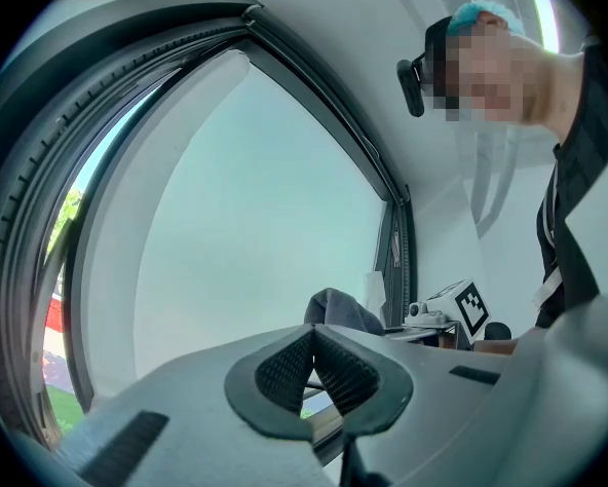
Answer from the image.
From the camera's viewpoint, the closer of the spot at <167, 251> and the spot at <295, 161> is the spot at <167, 251>.
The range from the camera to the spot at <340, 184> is 450 millimeters.
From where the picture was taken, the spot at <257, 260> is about 291 millimeters away.
